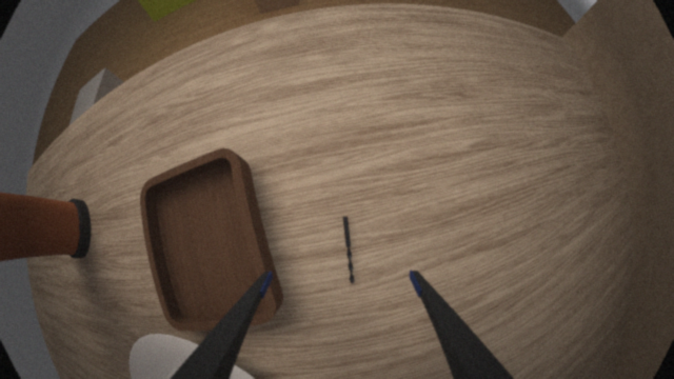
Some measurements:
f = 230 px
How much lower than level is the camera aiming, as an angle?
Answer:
around 80°
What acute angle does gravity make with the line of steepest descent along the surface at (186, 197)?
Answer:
around 90°
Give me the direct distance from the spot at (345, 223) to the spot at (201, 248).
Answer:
around 13 centimetres
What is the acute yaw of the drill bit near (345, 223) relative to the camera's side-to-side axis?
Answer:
around 84°
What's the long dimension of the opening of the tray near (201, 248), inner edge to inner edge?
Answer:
around 13 centimetres
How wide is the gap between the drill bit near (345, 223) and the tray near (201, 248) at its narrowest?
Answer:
around 6 centimetres
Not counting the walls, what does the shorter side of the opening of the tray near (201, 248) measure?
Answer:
around 10 centimetres
